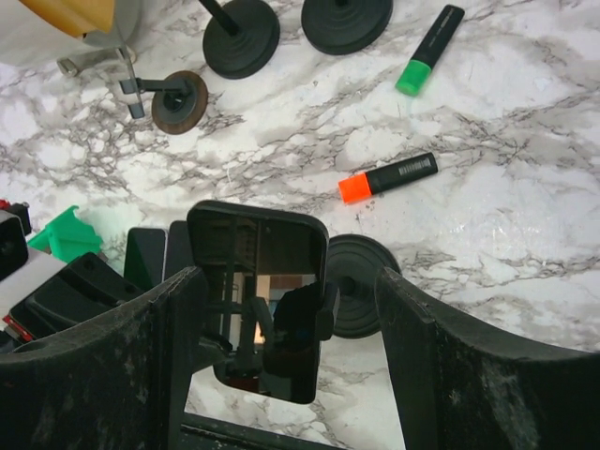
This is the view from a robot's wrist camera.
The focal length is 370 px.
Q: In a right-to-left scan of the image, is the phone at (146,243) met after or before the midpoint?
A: after
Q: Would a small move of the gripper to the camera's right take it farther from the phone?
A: yes
